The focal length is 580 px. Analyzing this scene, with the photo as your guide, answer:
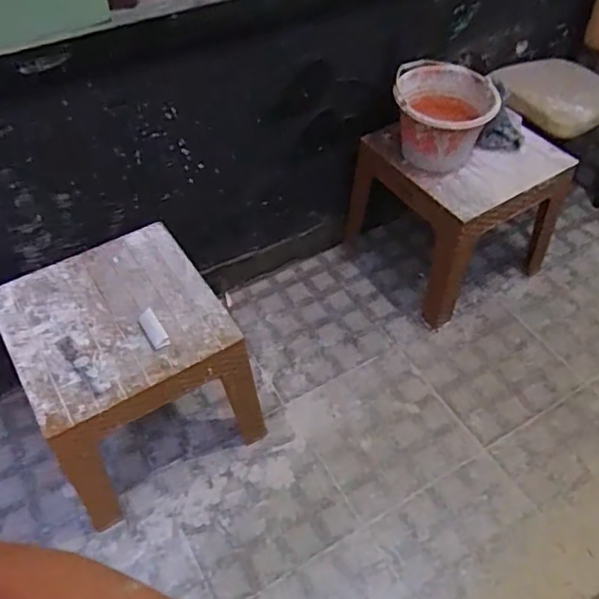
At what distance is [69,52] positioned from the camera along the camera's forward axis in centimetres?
109.9

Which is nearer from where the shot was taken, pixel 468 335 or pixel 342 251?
pixel 468 335

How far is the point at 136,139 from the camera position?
1343mm

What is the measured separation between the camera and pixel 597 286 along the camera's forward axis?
1.88 meters

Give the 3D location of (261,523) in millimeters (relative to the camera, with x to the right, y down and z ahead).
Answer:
(-96, 561, 1457)

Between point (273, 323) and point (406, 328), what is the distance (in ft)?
1.35

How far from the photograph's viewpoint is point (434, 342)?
69.60 inches

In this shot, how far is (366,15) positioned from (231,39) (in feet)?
1.14

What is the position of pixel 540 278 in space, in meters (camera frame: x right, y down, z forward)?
(0.783, -0.067, 1.892)

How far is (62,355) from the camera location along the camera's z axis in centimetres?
124.6

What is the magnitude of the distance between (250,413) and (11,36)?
3.186ft

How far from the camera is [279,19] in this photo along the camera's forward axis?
51.58 inches

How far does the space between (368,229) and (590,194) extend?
0.79 metres

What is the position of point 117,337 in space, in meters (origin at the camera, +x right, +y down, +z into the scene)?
(-0.397, 0.084, 1.270)

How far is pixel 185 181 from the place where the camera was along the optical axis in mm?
1509

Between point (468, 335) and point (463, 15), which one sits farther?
point (468, 335)

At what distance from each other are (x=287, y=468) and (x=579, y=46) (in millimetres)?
1526

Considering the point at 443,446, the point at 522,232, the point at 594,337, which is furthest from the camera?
the point at 522,232

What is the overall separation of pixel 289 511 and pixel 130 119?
3.330 feet

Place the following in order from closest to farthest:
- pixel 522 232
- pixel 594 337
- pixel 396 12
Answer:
1. pixel 396 12
2. pixel 594 337
3. pixel 522 232

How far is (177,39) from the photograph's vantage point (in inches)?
47.92

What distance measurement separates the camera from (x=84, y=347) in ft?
4.11

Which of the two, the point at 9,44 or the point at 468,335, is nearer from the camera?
the point at 9,44
